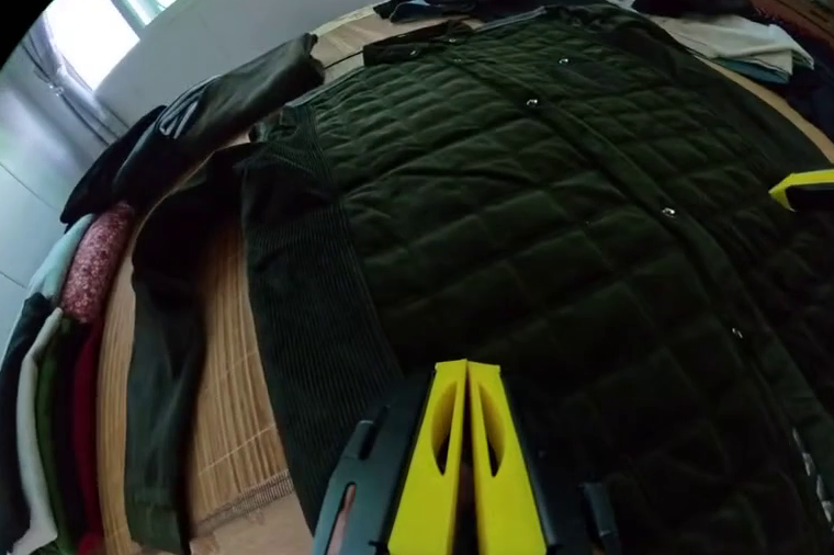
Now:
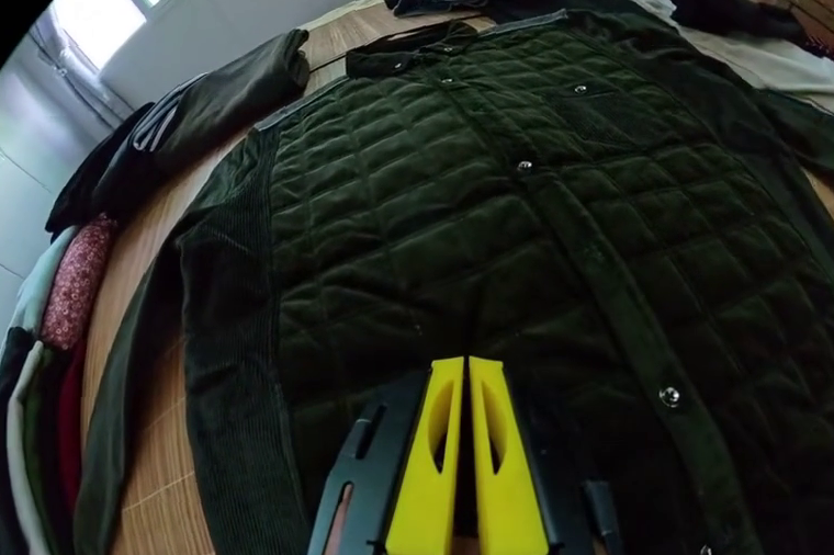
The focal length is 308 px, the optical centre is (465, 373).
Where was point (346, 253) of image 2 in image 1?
[401, 160]
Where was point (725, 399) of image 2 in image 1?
[711, 219]
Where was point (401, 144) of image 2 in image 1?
[430, 99]
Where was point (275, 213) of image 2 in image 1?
[328, 149]
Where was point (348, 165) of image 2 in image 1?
[386, 115]
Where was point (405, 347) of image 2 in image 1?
[463, 201]
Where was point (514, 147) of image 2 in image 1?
[522, 92]
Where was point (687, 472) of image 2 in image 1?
[699, 262]
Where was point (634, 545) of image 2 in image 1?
[679, 316]
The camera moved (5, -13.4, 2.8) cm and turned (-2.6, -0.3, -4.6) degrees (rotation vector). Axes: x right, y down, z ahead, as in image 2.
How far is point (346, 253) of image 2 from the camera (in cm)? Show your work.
Same point in image 1: (401, 160)
Lens distortion: too large to triangulate
Depth ≈ 22.5 cm
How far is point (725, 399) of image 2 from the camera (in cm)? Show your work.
Same point in image 1: (711, 219)
Lens distortion: too large to triangulate
Depth ≈ 15.1 cm
